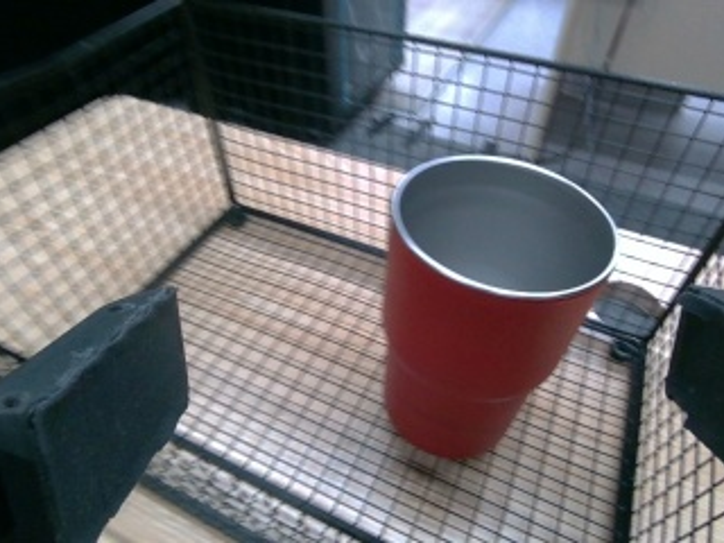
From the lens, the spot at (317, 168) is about 45.4 centimetres away.
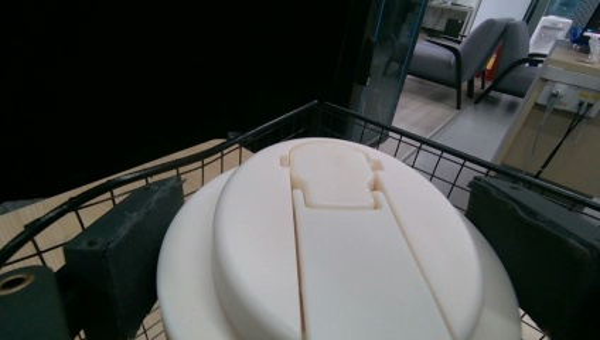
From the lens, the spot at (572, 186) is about 114.2 centimetres away.
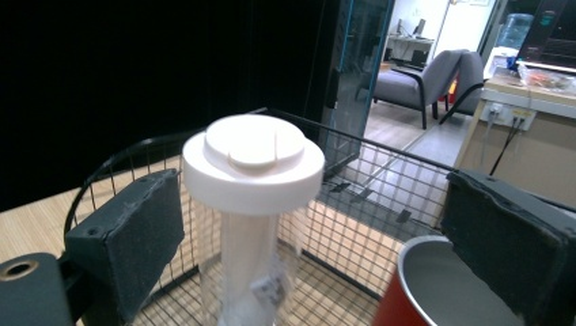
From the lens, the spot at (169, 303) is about 27.6 centimetres away.
